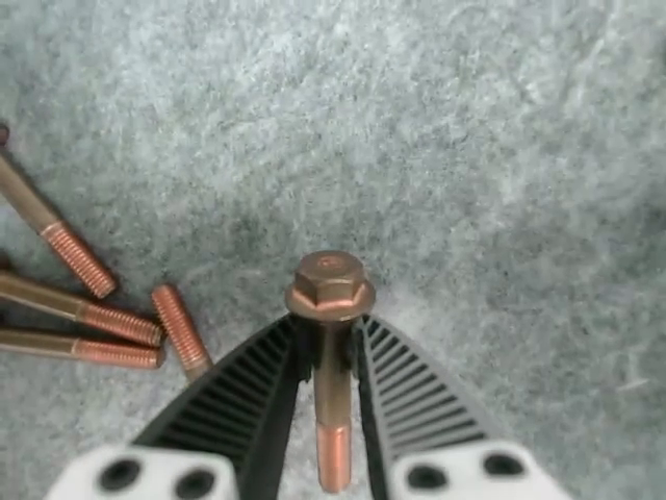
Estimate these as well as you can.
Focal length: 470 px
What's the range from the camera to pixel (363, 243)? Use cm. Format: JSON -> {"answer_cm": 15.3}
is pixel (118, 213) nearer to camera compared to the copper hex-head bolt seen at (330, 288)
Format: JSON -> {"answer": false}
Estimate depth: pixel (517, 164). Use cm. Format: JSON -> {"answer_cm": 14.3}
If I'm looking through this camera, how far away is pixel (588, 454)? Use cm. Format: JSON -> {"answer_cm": 15.3}
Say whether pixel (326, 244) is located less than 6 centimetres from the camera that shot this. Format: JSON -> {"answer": false}
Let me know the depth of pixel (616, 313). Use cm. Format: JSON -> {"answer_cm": 14.6}
